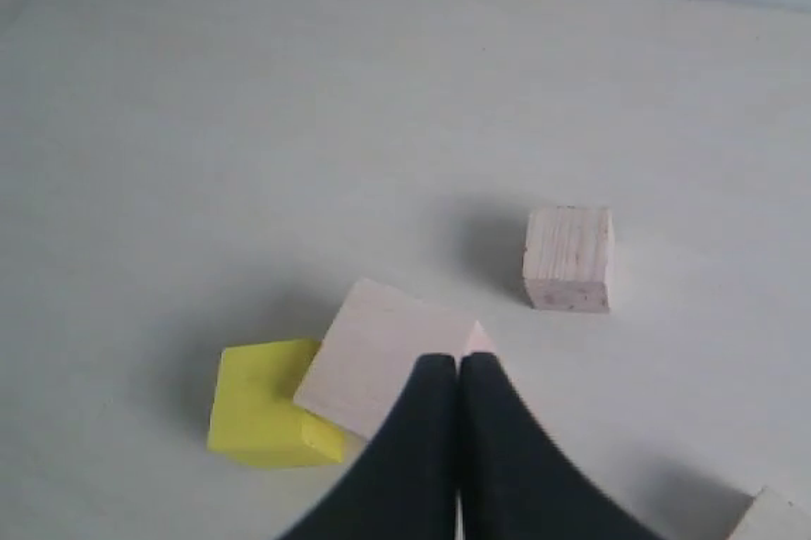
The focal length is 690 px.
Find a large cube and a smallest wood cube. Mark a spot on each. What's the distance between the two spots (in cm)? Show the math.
Large cube: pixel (374, 341), depth ≈ 38.8 cm
Smallest wood cube: pixel (569, 250), depth ≈ 41.9 cm
Offset in the image plane ≈ 12.4 cm
Depth offset = 41.9 − 38.8 = 3.1 cm
Straight-line distance = √(offset in the image plane² + depth offset²) = √(12.4² + 3.1²) = 12.8 cm
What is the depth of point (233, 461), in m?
0.462
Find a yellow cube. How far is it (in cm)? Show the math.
Pixel: (258, 429)
Edges: (267, 344), (278, 467)
Size in the image = √((278 − 267)² + (467 − 344)²) = 123 px
Physical size ≈ 7.7 cm
Distance = focal length × physical size / size in the image = 690 × 7.7 / 123 = 43.2 cm
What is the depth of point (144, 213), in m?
0.591
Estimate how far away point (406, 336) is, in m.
0.384
